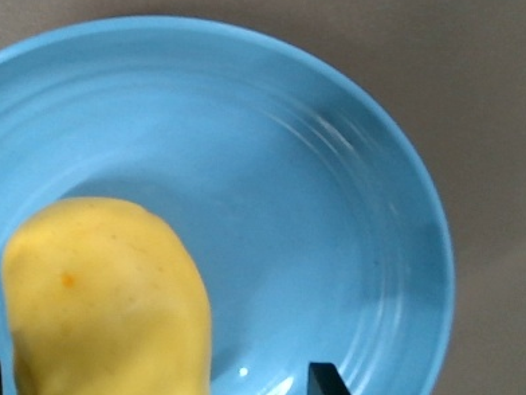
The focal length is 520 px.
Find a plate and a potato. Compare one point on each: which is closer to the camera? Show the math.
Plate: at (295, 194), depth ≈ 17.2 cm
Potato: at (108, 309), depth ≈ 13.5 cm
Depths: 13.5 < 17.2
Closer: potato
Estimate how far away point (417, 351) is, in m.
0.182
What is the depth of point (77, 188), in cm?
16.5
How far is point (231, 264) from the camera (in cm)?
17.9
